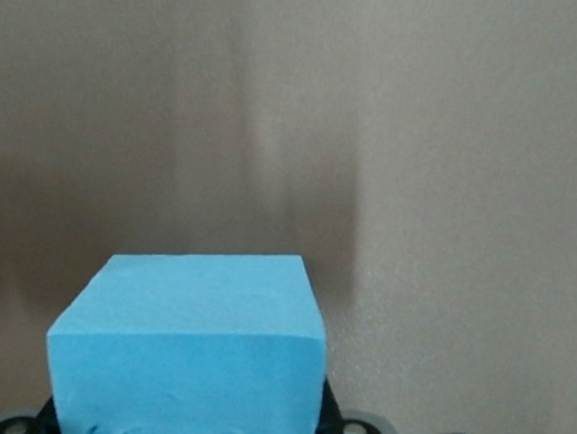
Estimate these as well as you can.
What depth does the camera see point (53, 91) at, in m? About 0.152 metres.
Estimate depth: point (225, 247). In m, please. Point (225, 247) sits about 0.166 metres away.
What distance is point (61, 329) from the camera at, in m? Roughly 0.107 metres from the viewpoint.
How far do you reckon point (566, 124) is from point (66, 324), in m? It comes to 0.151 metres.
How far is point (413, 306) located from point (225, 247), in m? I get 0.063 metres.
How far away from the viewer does point (566, 124) sit, in m? Estimated at 0.167 metres.
what is distance of point (66, 324) to the camera
In m, please. I'd estimate 0.110 metres.
